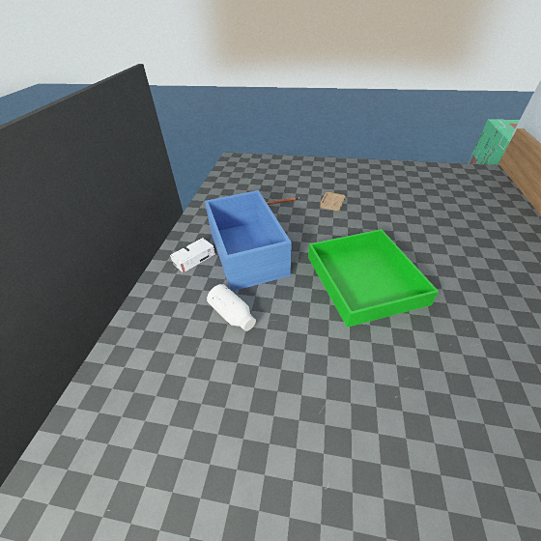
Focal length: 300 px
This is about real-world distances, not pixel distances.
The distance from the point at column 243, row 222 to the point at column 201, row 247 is 158 mm.
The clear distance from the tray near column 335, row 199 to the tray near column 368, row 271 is 168 mm.
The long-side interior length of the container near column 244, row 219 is 219 mm.
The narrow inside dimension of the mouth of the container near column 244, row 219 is 130 mm.
